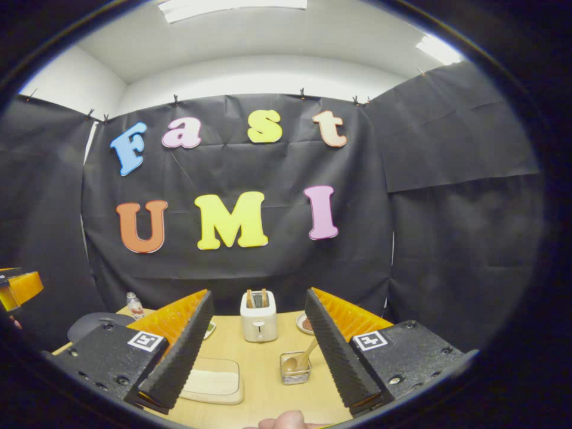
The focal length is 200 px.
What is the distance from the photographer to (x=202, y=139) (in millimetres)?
940

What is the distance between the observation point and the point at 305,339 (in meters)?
0.566

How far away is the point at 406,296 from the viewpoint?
2.754 feet

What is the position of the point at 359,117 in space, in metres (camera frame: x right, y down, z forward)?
(0.582, -0.814, 1.186)

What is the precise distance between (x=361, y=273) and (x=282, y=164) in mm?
837

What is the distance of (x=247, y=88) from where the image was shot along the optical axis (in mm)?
1091

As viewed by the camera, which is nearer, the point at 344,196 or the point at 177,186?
the point at 177,186

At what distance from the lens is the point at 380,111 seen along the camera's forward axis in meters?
1.073

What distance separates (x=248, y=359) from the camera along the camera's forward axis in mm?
446

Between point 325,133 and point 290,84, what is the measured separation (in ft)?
1.987

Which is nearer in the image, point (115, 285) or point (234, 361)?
point (234, 361)

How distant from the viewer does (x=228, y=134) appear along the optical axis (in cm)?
98.7

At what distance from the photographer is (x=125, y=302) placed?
0.659 meters

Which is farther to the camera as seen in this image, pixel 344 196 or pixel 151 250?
pixel 344 196

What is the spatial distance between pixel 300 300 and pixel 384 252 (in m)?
0.584

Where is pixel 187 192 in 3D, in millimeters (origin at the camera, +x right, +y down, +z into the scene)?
(-505, -131, 895)

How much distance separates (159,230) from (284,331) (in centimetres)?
80.3
